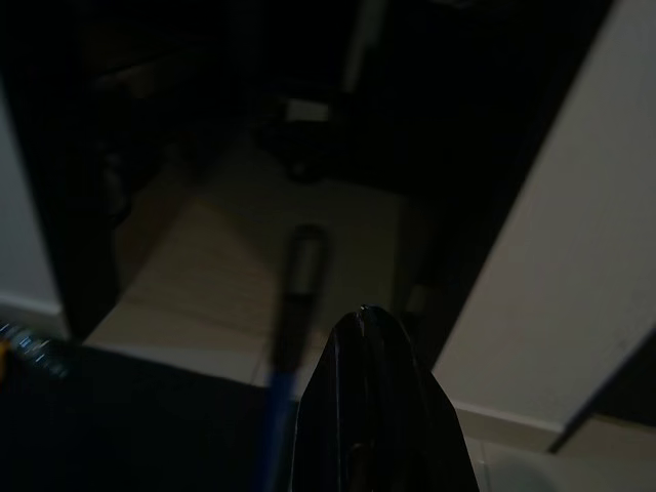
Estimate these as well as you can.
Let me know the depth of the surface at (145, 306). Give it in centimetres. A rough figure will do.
The surface at (145, 306) sits about 80 cm away.
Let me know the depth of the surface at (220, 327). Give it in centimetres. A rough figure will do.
The surface at (220, 327) sits about 79 cm away.
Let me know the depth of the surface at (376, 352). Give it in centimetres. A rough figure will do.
The surface at (376, 352) sits about 8 cm away.
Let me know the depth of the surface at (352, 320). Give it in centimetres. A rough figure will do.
The surface at (352, 320) sits about 9 cm away.
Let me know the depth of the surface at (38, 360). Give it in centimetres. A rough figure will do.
The surface at (38, 360) sits about 64 cm away.
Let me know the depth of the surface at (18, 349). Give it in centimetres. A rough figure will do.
The surface at (18, 349) sits about 63 cm away.
